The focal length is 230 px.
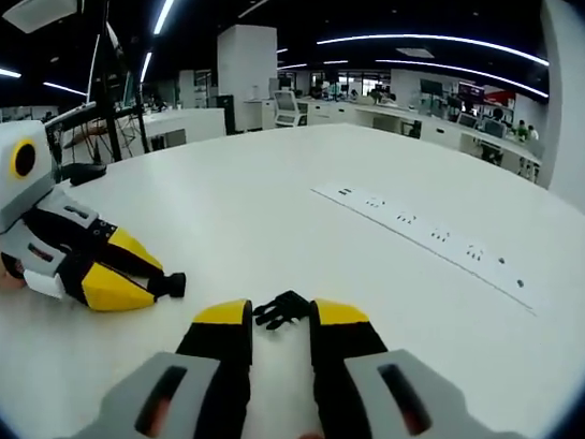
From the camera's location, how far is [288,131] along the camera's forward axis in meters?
0.649

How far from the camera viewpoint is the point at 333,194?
10.55 inches

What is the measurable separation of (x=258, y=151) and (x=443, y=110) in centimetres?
459.0

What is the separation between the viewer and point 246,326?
0.090m

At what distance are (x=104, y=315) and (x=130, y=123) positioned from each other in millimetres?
1866

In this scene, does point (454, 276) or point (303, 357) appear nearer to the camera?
point (303, 357)

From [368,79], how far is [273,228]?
5.895 meters

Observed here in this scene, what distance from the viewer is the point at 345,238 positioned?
19.5 centimetres

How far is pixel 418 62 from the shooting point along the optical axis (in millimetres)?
3748

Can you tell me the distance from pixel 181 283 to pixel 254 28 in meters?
5.217

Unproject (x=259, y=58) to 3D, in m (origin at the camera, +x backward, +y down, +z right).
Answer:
(-3.792, -3.333, -0.663)

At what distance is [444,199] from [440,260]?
0.467ft

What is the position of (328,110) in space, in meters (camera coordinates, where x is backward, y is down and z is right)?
(-2.570, -1.362, 0.469)

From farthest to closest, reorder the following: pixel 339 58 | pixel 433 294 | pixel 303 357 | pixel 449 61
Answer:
pixel 339 58, pixel 449 61, pixel 433 294, pixel 303 357

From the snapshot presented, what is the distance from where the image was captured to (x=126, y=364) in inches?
3.34

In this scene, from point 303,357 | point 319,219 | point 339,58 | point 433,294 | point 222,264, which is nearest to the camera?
point 303,357

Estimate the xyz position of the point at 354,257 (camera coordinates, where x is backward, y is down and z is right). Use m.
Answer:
(-0.174, 0.030, 0.050)

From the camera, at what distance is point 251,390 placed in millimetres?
88

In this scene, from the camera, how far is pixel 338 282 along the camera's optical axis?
152mm

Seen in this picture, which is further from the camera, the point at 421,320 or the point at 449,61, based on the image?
the point at 449,61

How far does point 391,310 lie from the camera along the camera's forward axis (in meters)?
0.128

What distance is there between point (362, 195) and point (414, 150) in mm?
361
